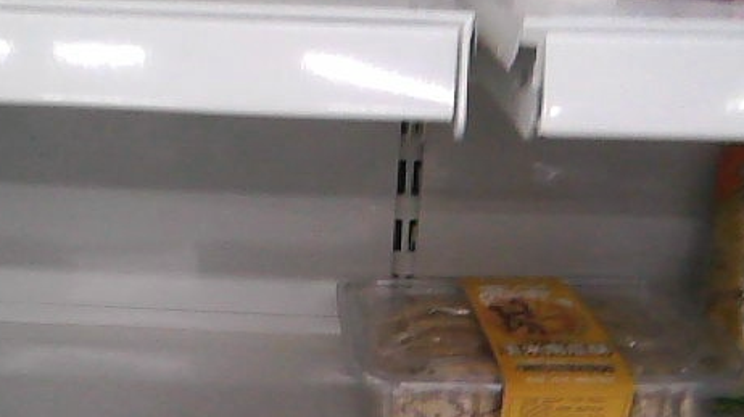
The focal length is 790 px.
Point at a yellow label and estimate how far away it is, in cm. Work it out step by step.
Pixel: (530, 383)
Opposite edges: (503, 386), (631, 371)
Span in pixels = √((631 − 503)² + (386 − 371)²) = 129 px
Physical span ≈ 7.6 cm
Distance from the camera = focal length × physical span / span in pixels = 790 × 7.6 / 129 = 46.5 cm
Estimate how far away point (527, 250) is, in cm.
64.2
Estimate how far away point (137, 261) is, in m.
0.666
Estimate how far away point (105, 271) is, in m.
0.672
